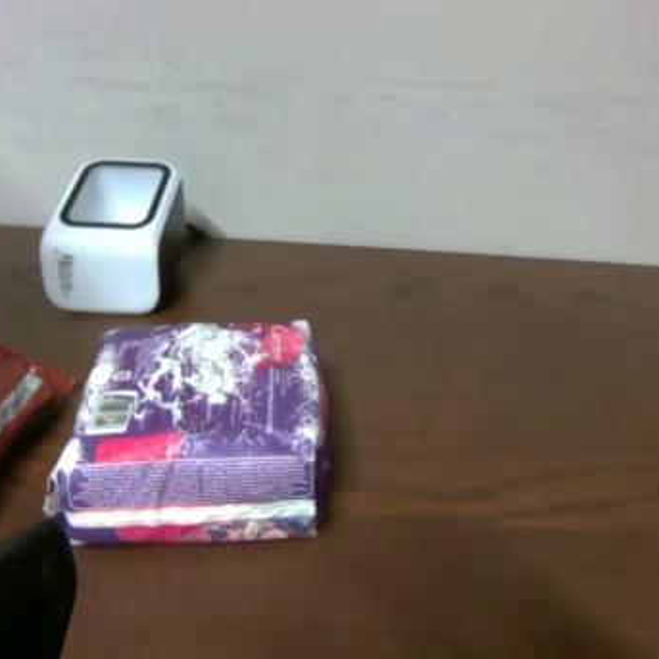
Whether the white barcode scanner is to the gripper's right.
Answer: no
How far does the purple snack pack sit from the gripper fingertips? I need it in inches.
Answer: 7.6
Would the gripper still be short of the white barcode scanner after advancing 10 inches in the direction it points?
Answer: yes
